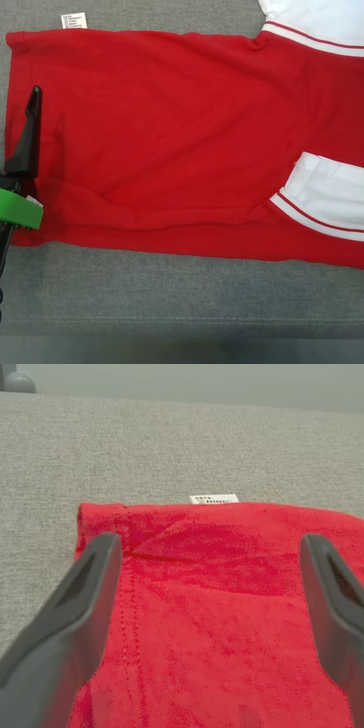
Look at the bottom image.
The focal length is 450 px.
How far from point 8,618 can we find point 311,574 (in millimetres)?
113

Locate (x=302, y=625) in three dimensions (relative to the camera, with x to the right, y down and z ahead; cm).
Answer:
(4.6, 3.0, 17.1)

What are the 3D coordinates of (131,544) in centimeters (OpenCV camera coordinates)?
(-1.9, -0.1, 17.6)

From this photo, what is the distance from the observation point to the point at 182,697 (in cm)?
14.5

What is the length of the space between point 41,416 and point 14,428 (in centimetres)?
2.4

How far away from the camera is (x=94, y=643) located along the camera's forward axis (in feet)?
0.282

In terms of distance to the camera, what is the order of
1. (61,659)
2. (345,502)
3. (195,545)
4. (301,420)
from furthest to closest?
(301,420)
(345,502)
(195,545)
(61,659)

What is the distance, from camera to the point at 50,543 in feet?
0.629

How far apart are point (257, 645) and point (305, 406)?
57.4cm

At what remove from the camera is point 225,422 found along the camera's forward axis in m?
0.312

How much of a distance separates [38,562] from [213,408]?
7.93 inches

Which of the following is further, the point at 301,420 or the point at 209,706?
the point at 301,420

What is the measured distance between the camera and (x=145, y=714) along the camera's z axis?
0.139m

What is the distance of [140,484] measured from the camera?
9.15 inches

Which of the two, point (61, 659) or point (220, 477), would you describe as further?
point (220, 477)

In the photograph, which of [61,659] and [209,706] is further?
[209,706]

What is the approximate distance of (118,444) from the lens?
10.41 inches

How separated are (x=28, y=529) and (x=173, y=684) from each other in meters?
0.095

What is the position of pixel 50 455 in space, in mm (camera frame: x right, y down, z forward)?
(-71, -49, 244)

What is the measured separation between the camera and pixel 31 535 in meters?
0.194

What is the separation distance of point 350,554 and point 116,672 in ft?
0.368

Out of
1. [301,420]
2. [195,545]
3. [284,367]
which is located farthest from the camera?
[284,367]

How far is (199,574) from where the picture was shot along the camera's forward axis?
0.588 ft
